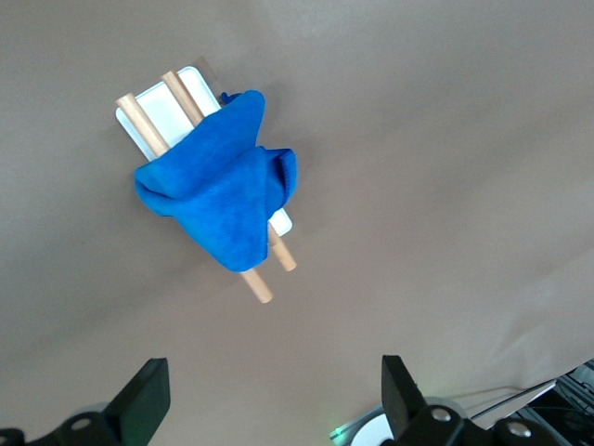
Query: In this image, is the spot at (x=303, y=237) over 90 centimetres away from the camera? Reply YES or NO.
Result: NO
Query: the depth at the spot at (x=416, y=15)?
Result: The range from the camera to the spot at (x=416, y=15) is 46.7 centimetres.
Query: Give me the depth of the spot at (x=313, y=290).
Result: The distance from the camera to the spot at (x=313, y=290) is 55.8 centimetres.
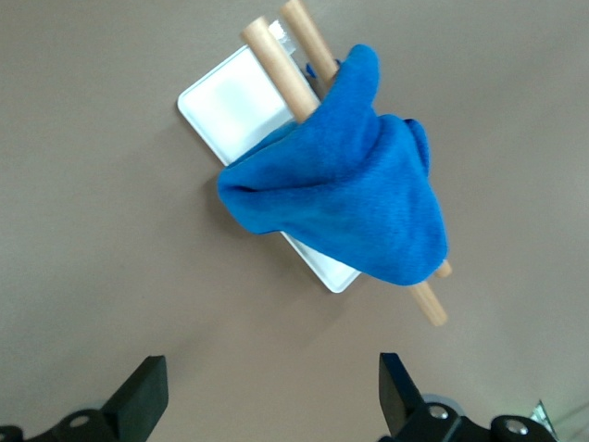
Query: In this image, is the spot at (x=91, y=386) over 17 centimetres away from the camera? Reply YES or NO.
Result: YES
Query: the depth at the spot at (x=447, y=153)?
Result: The range from the camera to the spot at (x=447, y=153) is 41.4 centimetres.
Query: Give me the depth of the spot at (x=69, y=47).
Result: The distance from the camera to the spot at (x=69, y=47) is 26.2 centimetres.
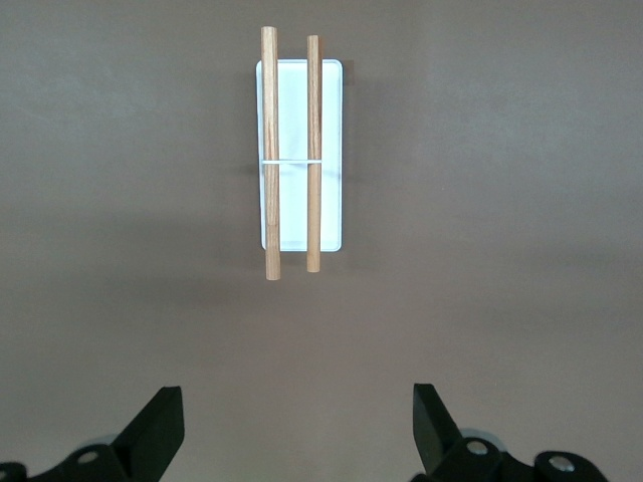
Query: In this image, is the spot at (x=394, y=71) over 70 centimetres away from the camera? Reply YES or NO.
Result: NO
Query: the depth at the spot at (x=592, y=420)?
Result: The range from the camera to the spot at (x=592, y=420) is 57.4 centimetres.
Query: Give me the depth of the spot at (x=268, y=101).
Result: The distance from the camera to the spot at (x=268, y=101) is 36.2 centimetres.
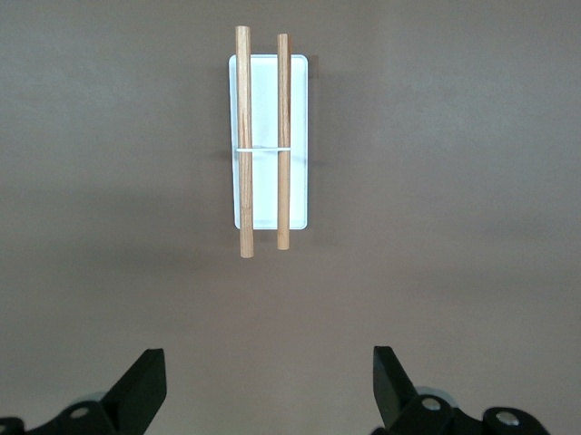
Query: In this image, is the spot at (x=165, y=40) over 80 centimetres away from the camera? Reply YES or NO.
Result: NO
Query: the depth at the spot at (x=160, y=91)?
Result: The range from the camera to the spot at (x=160, y=91) is 48.0 centimetres.
Query: Give me the depth of the spot at (x=504, y=320).
Result: The distance from the camera to the spot at (x=504, y=320) is 55.8 centimetres.
